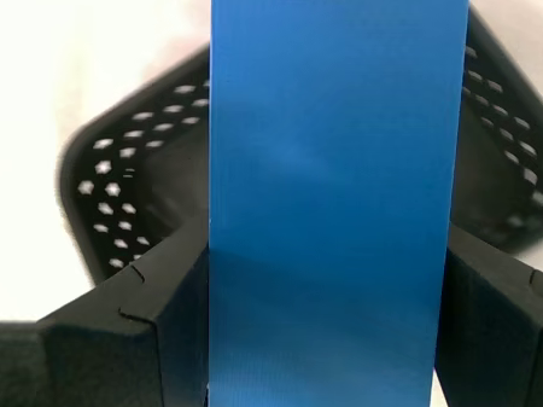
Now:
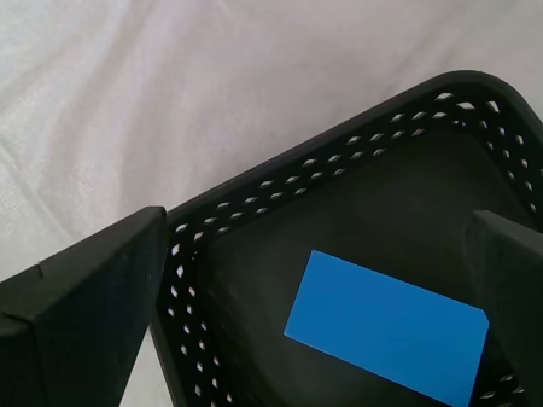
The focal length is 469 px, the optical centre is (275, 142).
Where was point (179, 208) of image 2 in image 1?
[94, 121]
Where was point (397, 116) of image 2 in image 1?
hidden
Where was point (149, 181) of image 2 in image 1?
[79, 106]
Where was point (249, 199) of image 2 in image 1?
[172, 108]
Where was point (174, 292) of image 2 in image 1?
[106, 209]
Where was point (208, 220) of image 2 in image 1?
[132, 133]
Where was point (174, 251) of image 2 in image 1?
[103, 168]
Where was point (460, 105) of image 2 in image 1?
out of view
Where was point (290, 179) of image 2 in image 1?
hidden
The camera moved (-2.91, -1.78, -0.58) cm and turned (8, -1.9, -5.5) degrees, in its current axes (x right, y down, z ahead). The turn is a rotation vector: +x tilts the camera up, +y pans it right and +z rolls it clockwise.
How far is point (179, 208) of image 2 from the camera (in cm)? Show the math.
In image 1: (94, 121)
Lens distortion: small
With the camera's turn undone = (94, 121) rotated by (-8, 1.9, 5.5) degrees = (111, 170)
Disparity in x = 111 - 179 = -68 px
Pixels from centre = 111 - 275 = -164 px
Depth = (focal length * move right - pixels from centre * move ahead) / disparity = (469 * (-2.91) - (-164) * (-0.58)) / (-68) = (-1364.79 - 95.12) / (-68) = -1459.91 / (-68) = 21.5 cm
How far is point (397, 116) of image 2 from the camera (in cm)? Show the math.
In image 1: hidden, so can't triangulate
Depth by eye ~ 22.9 cm
